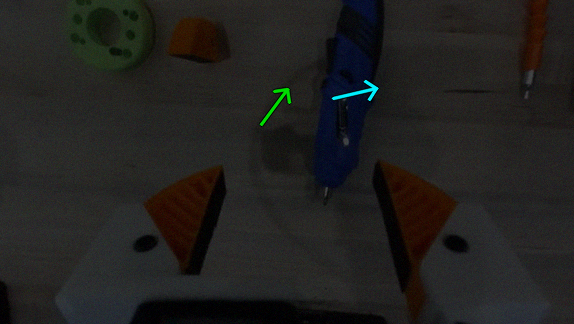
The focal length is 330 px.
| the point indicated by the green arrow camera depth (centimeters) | 36 |
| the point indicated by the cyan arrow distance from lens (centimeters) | 36 |
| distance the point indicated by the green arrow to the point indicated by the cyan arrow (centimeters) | 10 |
